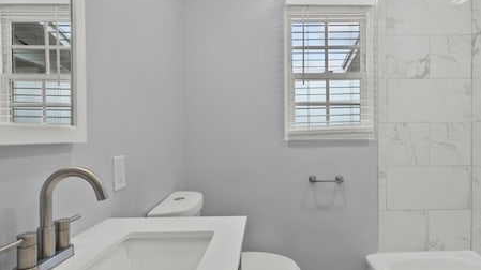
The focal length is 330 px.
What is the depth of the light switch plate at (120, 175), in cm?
133.3
